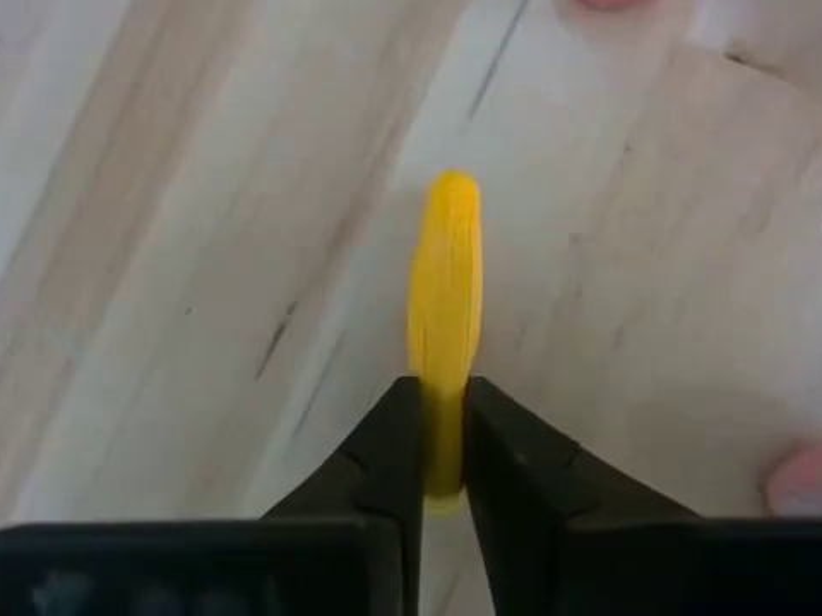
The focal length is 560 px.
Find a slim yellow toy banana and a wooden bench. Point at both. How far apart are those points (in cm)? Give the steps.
Slim yellow toy banana: pixel (451, 283), depth: about 10.3 cm
Wooden bench: pixel (115, 257), depth: about 12.2 cm
Gap across the image: about 7.2 cm
Depth gap = 12.2 - 10.3 = 1.9 cm
Distance = sqrt(gap across the image^2 + depth gap^2) = sqrt(7.2^2 + 1.9^2) = 7.4 cm
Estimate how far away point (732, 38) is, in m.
0.12
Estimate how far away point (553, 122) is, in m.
0.12
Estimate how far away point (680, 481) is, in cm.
11.1
